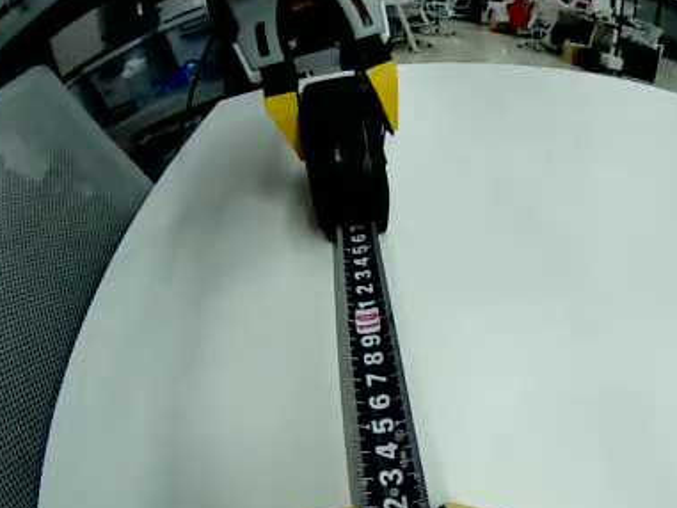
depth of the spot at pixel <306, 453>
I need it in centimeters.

13.5 cm

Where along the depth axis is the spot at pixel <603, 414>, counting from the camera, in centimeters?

11.9 cm

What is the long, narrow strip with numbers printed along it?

A tape measure

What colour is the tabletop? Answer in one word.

White

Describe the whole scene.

A gripper with grey and yellow parts is at a black tape measure, which is stretched out across a white table with a curved edge. A grey mesh surface is on the left, and storage bins sit behind it. In the background is a cluttered room with office chairs and boxes.

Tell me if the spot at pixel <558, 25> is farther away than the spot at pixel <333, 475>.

yes

